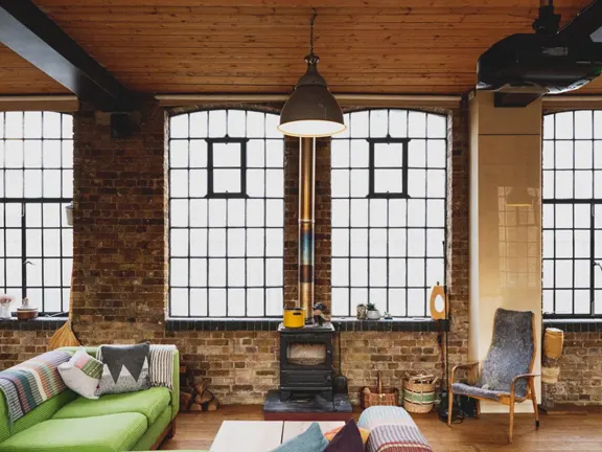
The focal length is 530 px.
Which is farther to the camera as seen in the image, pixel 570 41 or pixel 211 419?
pixel 211 419

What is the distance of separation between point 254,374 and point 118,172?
2.71 meters

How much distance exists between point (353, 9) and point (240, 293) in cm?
357

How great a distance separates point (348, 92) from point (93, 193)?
303 cm

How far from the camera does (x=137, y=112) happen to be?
19.3ft

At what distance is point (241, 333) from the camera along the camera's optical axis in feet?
19.5

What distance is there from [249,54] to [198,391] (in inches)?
139

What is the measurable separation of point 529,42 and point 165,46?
2921mm

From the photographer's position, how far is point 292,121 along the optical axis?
3.12 metres

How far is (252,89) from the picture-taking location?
5.76 meters

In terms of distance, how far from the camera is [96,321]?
19.5 feet

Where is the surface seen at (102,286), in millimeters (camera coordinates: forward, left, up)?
(5956, 2205, -669)

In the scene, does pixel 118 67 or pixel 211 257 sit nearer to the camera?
pixel 118 67

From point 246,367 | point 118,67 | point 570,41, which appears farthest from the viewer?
point 246,367

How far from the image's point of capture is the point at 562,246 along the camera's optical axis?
20.3ft

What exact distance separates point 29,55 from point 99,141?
1968 mm

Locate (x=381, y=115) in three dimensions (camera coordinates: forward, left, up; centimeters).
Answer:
(624, -95, 129)

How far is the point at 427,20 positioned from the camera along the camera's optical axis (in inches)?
155

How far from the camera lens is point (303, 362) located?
552 centimetres

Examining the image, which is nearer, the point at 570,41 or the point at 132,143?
the point at 570,41

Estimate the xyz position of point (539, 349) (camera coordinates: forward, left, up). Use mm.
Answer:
(5402, -2432, -1261)

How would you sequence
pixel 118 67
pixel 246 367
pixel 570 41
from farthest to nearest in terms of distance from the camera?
1. pixel 246 367
2. pixel 118 67
3. pixel 570 41

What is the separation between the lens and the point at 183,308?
626 cm
